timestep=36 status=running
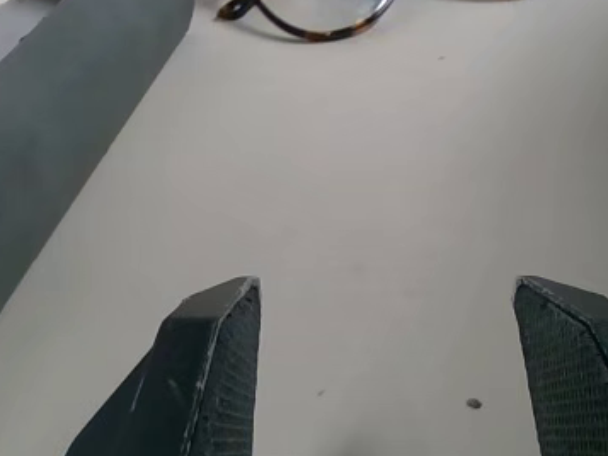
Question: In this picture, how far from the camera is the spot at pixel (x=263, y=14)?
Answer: 222 millimetres

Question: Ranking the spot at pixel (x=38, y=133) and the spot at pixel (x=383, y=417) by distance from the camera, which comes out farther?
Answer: The spot at pixel (x=38, y=133)

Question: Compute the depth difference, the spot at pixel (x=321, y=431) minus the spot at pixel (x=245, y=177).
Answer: -46 millimetres

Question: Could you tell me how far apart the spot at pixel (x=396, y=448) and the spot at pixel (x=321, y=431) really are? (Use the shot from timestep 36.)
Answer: 15 millimetres

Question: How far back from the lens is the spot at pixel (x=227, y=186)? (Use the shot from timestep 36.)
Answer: 174 millimetres

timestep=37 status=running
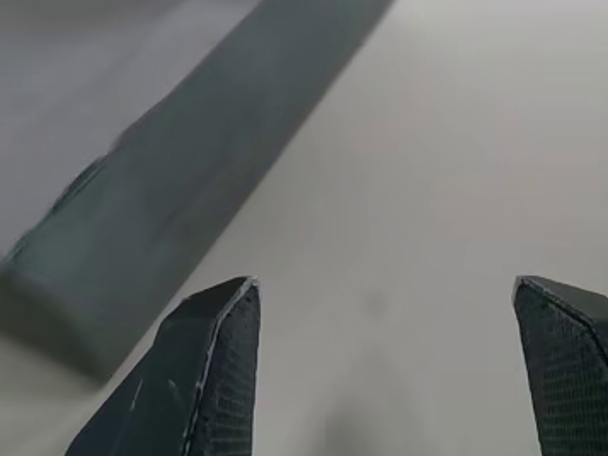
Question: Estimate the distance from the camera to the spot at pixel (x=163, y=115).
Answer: 139 millimetres

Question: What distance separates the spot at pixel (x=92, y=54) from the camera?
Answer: 217 millimetres

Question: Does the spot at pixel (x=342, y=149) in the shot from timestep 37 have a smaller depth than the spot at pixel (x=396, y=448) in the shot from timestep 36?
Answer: No

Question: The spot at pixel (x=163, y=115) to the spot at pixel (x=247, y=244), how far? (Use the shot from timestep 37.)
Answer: 40 millimetres

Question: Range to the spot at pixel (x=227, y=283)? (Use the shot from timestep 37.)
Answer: 116 millimetres

